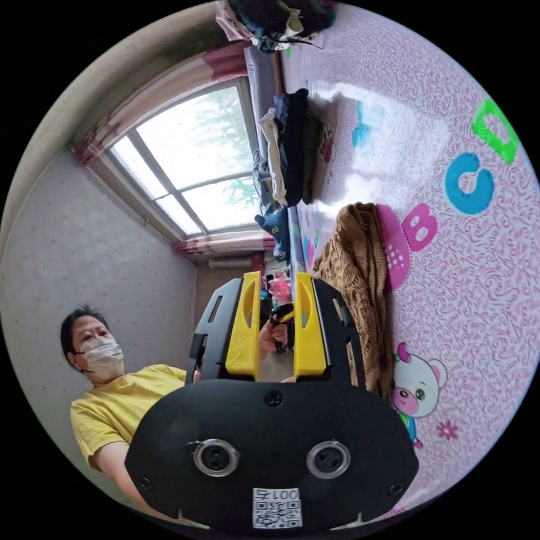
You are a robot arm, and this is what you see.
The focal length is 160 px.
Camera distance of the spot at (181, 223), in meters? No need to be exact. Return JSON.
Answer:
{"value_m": 2.79}
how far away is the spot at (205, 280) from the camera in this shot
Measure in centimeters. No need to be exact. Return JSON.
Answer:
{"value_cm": 388}
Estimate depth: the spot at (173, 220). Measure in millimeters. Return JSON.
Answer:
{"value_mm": 2650}
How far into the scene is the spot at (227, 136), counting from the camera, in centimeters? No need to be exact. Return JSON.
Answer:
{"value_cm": 141}
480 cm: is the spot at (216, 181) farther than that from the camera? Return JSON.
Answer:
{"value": false}
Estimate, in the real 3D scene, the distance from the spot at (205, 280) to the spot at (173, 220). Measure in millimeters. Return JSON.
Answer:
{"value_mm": 1738}
